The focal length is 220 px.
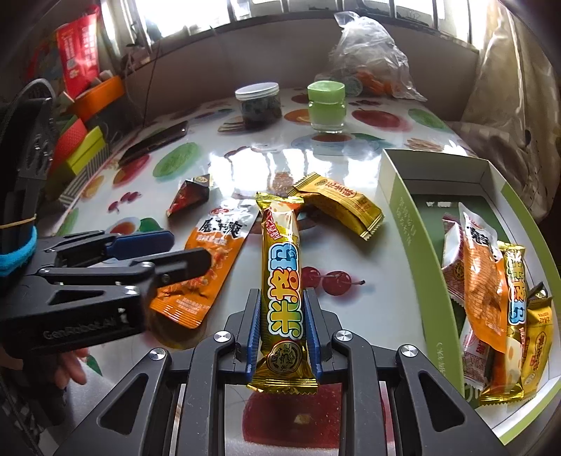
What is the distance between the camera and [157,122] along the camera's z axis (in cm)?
47.1

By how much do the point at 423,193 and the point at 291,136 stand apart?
0.598 ft

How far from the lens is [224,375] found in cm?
6.4

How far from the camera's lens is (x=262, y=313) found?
106mm

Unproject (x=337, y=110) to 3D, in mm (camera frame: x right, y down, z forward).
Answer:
(77, -171, 243)

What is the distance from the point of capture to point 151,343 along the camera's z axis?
12.7 centimetres

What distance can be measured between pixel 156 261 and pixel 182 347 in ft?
0.218

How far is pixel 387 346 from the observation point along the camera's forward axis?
0.352ft

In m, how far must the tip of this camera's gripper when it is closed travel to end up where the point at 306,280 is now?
0.023

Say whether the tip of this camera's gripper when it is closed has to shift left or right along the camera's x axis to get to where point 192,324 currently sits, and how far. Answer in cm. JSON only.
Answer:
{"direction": "left", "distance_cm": 5.9}

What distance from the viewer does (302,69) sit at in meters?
0.427

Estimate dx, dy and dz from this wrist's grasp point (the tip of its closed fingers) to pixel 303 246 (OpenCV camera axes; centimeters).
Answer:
(1.7, -3.1, 3.1)

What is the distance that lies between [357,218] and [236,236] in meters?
0.095

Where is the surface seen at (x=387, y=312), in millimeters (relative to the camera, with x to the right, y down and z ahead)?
(69, 47, 120)

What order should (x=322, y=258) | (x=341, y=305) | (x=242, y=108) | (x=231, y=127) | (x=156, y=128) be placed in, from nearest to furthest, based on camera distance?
(x=341, y=305) → (x=322, y=258) → (x=242, y=108) → (x=231, y=127) → (x=156, y=128)

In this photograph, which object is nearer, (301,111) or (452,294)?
(452,294)

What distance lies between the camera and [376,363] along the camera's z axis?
64 millimetres

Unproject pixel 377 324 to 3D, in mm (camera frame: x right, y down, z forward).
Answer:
(61, 53, 117)

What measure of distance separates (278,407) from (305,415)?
0.016 meters

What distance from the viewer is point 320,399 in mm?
96

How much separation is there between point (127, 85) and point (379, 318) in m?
0.822

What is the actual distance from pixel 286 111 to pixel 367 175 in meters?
0.227

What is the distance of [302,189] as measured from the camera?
18.4 cm

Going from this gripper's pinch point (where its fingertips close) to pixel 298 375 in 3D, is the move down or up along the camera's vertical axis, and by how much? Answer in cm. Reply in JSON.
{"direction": "down", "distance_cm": 3.2}

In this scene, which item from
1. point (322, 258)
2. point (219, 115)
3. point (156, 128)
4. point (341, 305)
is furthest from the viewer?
point (156, 128)

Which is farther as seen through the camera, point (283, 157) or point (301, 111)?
point (301, 111)

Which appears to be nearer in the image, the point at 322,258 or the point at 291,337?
the point at 291,337
